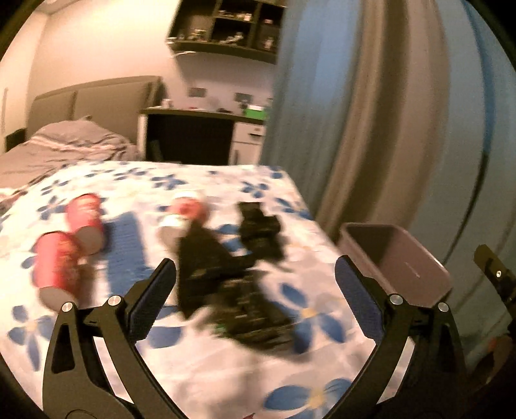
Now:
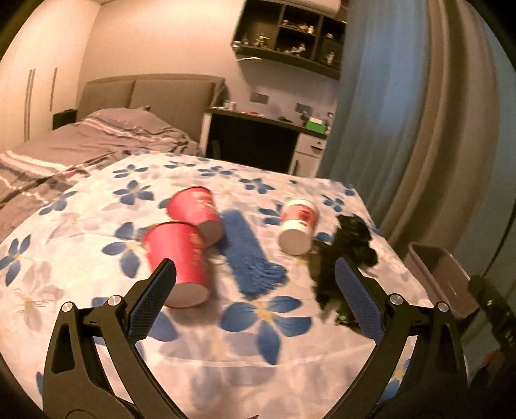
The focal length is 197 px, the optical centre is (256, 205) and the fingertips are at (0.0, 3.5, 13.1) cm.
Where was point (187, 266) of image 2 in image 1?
[50, 271]
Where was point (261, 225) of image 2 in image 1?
[155, 224]
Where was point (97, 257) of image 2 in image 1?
[16, 272]
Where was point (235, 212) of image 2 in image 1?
[129, 214]
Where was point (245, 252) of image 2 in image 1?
[126, 255]
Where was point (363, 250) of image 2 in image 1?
[265, 242]
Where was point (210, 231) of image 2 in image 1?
[88, 237]
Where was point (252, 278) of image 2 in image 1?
[124, 282]
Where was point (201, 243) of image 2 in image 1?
[74, 249]
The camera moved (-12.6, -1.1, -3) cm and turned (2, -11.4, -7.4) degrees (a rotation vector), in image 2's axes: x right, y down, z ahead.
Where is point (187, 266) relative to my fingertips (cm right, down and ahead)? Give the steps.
Same point in image 1: (50, 271)
Lens distortion: too large to triangulate
Depth ≈ 17.4 cm
Right of the camera ≈ -6.5 cm
Down from the camera ≈ 5.8 cm
Offset = (right, down, depth) - fingertips = (-6.5, 5.8, 17.4) - (0.0, 3.5, 13.1) = (-6.5, 2.3, 4.3) cm
Would the fingertips close on that exact spot? no
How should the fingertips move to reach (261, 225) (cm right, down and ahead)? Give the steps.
Same point in image 1: (155, 224)
Lens distortion: too large to triangulate
Depth ≈ 37.1 cm
Right of the camera = (x - centre x) * depth / focal length = (261 - 256) * 37.1 / 197 = 0.9 cm
Down from the camera = (y - centre y) * depth / focal length = (225 - 205) * 37.1 / 197 = 3.8 cm
Offset = (right, down, depth) - fingertips = (0.9, 3.8, 37.1) - (0.0, 3.5, 13.1) = (0.9, 0.3, 24.0) cm
Would the fingertips close on that exact spot? no
